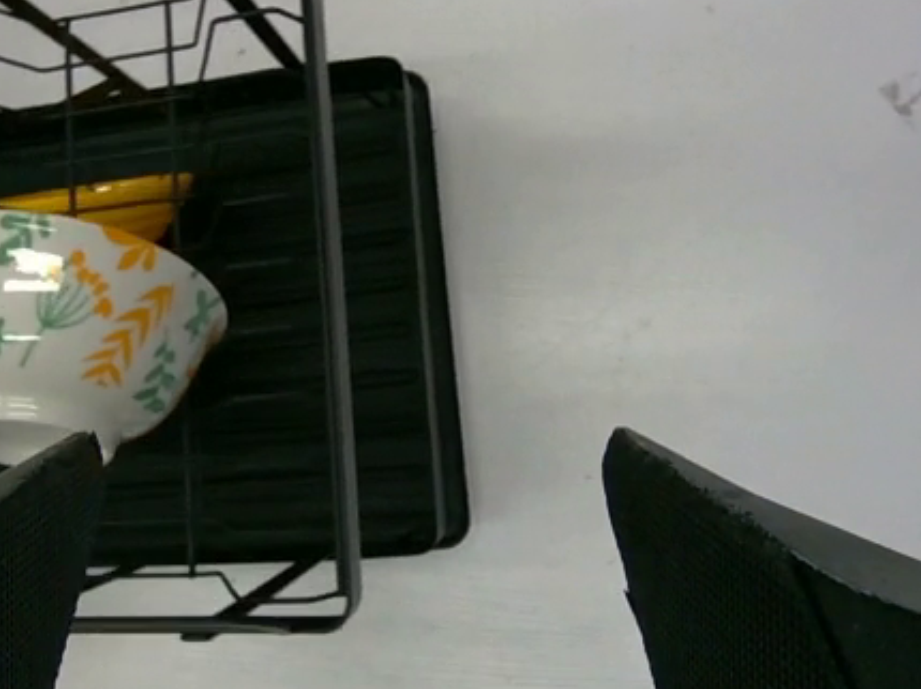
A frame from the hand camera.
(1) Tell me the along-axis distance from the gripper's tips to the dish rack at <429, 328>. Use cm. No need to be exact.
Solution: Counting only the direction the gripper points, the dish rack at <429, 328> is ahead of the jaw tips by 25 cm.
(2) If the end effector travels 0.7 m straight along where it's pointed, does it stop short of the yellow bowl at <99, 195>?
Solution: No
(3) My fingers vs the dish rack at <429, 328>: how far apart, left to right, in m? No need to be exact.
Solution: The side-to-side move that centers the gripper on the dish rack at <429, 328> is 0.04 m to the right.
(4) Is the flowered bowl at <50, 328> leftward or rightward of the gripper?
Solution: For alignment with the flowered bowl at <50, 328>, the direction of travel is left.
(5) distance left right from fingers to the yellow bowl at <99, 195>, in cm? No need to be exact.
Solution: Relative to the jaws, the side-to-side position of the yellow bowl at <99, 195> is 16 cm to the left.
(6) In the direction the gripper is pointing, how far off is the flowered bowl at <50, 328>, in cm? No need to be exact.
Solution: The forward offset of the flowered bowl at <50, 328> from the gripper's fingertips along the gripper's axis is 8 cm.
